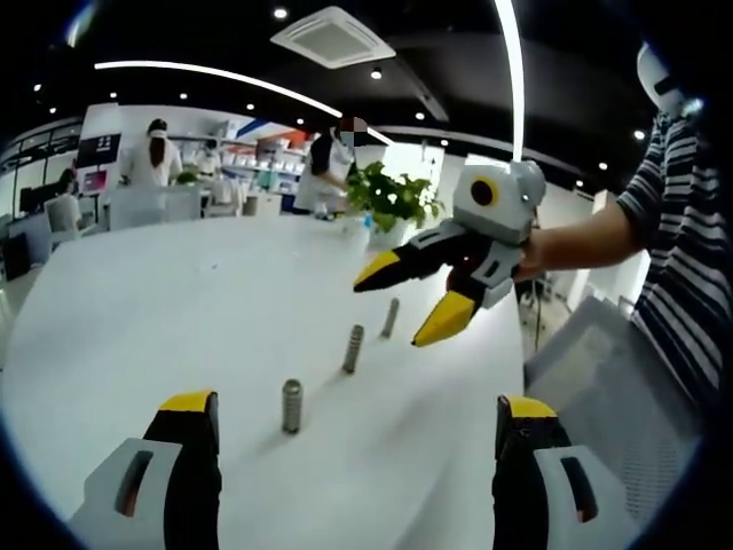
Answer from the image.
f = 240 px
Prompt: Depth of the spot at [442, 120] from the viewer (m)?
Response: The range from the camera to the spot at [442, 120] is 3.80 m.

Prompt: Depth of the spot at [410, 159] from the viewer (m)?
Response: The range from the camera to the spot at [410, 159] is 5.04 m.

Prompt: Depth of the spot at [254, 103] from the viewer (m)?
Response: The range from the camera to the spot at [254, 103] is 3.70 m.

